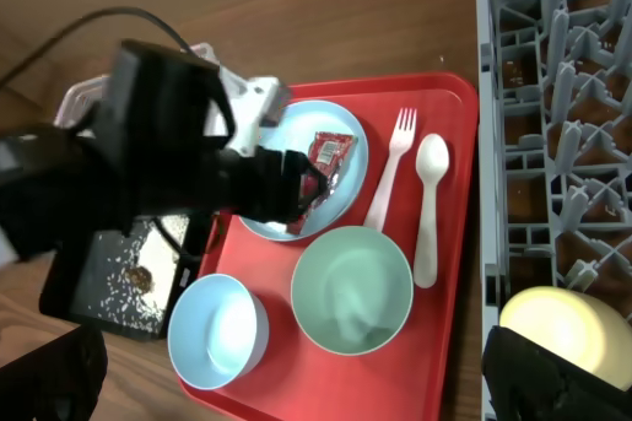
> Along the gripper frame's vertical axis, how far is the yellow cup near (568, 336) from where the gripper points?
Down 3.9 in.
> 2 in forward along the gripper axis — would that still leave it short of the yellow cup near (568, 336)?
Yes.
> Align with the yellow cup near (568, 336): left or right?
Right.
